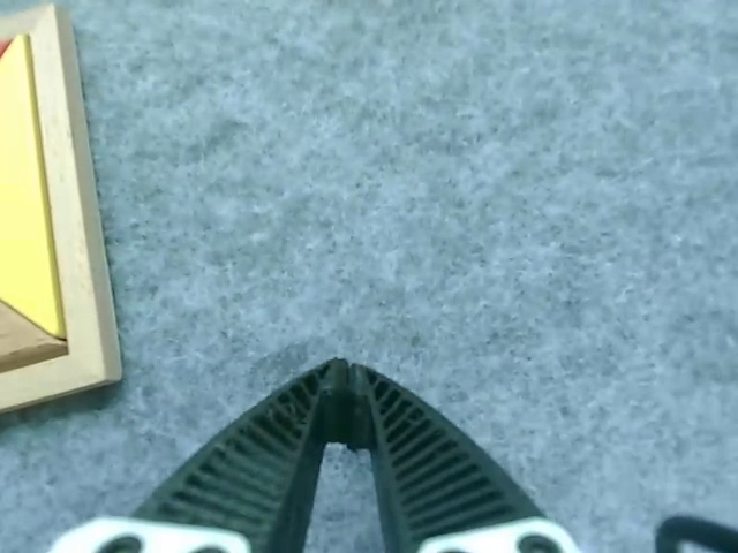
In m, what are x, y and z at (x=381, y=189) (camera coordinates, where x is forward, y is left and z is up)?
(0.147, 0.000, 0.025)

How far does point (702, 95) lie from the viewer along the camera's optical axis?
0.460 ft

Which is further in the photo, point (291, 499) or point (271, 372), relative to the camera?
point (271, 372)

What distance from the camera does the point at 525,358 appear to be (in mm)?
135

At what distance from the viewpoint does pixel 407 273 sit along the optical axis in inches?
5.58

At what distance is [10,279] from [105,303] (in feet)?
0.088

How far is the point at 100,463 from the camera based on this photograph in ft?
0.465

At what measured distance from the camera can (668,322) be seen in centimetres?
13.2

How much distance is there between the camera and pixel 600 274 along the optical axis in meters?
0.136

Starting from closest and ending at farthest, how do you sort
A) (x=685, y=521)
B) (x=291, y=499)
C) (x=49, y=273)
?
1. (x=291, y=499)
2. (x=685, y=521)
3. (x=49, y=273)

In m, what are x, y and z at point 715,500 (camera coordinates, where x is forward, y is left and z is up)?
(0.123, -0.079, -0.053)

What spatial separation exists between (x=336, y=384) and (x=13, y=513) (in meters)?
0.105

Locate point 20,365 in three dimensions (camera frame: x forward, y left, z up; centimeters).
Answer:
(14.1, 9.8, -2.4)

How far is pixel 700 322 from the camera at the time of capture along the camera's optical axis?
131mm

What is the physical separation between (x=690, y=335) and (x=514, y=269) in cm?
4.6

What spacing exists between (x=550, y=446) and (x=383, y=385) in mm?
48

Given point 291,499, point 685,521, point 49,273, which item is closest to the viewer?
point 291,499

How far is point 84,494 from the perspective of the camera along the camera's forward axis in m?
0.141

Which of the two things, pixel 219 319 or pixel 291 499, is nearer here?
pixel 291 499

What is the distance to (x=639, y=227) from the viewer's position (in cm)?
13.7

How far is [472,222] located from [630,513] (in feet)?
0.266

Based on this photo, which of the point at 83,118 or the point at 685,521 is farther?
the point at 83,118

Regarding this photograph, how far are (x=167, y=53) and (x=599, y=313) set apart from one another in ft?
0.488
